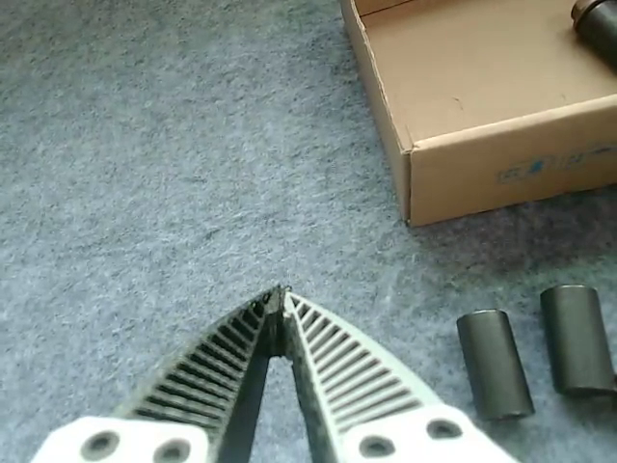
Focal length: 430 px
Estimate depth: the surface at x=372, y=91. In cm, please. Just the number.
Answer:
19.4
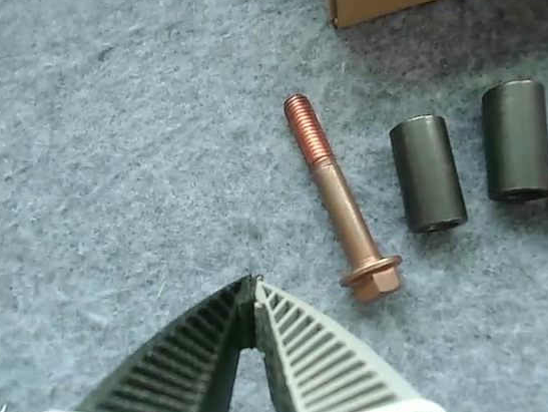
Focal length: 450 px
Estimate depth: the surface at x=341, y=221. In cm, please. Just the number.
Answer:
14.4
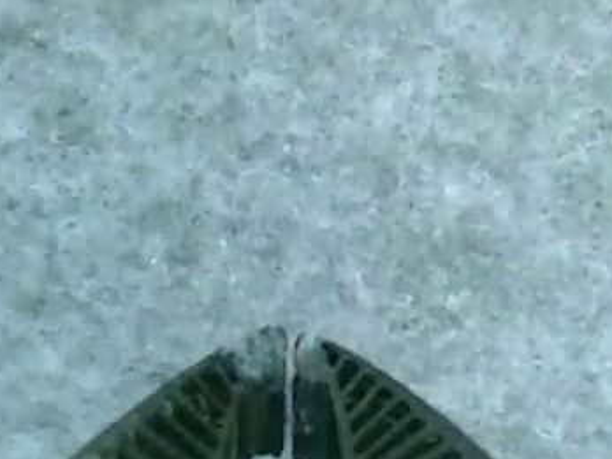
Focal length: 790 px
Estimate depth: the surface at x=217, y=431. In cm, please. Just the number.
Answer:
10.6
